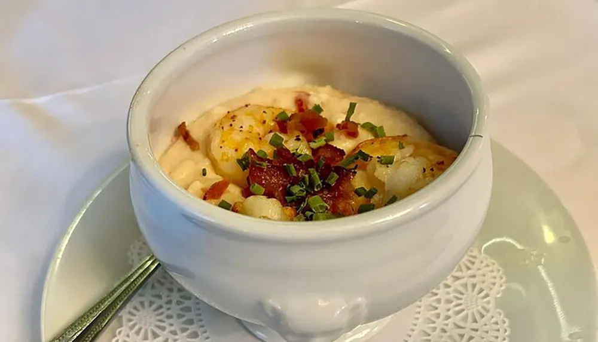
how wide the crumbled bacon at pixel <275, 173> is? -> 0.019 meters.
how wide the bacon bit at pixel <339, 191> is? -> 0.011 meters.
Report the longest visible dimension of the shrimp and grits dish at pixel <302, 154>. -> 0.099 meters.
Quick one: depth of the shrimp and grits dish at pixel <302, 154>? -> 0.355 meters.
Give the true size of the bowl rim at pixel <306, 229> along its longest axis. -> 0.107 meters.
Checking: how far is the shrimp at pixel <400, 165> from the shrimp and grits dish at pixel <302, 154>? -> 0.037 meters.
